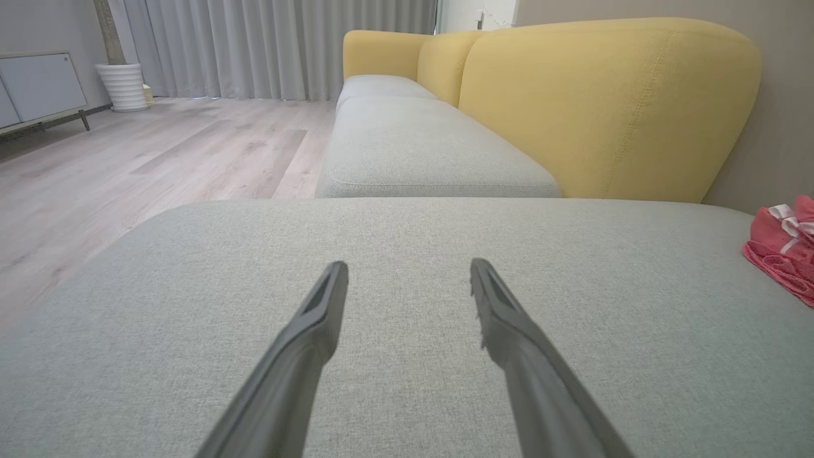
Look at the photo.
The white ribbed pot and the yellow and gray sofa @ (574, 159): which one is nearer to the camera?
The yellow and gray sofa.

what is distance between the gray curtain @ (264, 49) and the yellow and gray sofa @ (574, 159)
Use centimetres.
353.7 cm.

